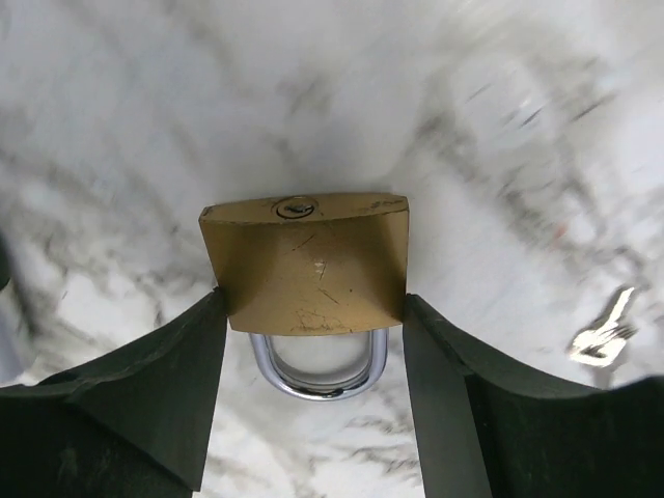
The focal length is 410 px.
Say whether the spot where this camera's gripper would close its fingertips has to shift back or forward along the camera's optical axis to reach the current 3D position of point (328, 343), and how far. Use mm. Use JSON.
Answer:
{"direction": "forward", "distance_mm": 29}

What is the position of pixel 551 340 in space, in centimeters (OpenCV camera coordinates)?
(9.9, 4.0, 18.5)

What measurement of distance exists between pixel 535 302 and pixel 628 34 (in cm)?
10.1

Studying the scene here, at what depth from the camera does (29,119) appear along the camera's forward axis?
12.0 centimetres

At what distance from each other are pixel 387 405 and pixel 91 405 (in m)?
0.163

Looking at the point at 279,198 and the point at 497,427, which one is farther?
the point at 279,198

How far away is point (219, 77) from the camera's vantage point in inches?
4.61

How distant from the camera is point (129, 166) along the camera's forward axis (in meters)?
0.130

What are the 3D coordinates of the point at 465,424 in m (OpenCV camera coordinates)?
(0.025, 0.033, 0.077)

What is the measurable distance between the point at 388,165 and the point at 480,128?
0.103 feet

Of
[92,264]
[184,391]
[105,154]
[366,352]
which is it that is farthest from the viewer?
[366,352]

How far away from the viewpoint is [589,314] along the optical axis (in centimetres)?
17.7

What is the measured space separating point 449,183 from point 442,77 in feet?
0.115

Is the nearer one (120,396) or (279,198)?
(120,396)

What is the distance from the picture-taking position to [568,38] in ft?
0.383

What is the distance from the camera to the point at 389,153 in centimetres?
13.3

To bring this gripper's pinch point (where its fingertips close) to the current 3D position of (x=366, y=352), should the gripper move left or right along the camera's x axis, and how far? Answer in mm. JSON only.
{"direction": "right", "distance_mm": 21}

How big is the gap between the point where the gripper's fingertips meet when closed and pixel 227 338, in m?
0.049

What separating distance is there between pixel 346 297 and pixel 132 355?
68 millimetres

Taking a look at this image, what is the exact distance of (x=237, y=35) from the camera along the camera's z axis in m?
0.112

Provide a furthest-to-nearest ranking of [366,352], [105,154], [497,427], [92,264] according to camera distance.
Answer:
[366,352] > [92,264] > [105,154] > [497,427]

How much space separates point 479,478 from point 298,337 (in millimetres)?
112

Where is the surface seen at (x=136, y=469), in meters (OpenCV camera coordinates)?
(-0.038, 0.041, 0.076)

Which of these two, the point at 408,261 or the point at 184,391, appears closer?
the point at 184,391

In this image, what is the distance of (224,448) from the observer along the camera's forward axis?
0.216 meters

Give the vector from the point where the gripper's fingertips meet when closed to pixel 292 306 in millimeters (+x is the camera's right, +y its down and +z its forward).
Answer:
(-8, -1, -12)

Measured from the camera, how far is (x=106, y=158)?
0.420ft
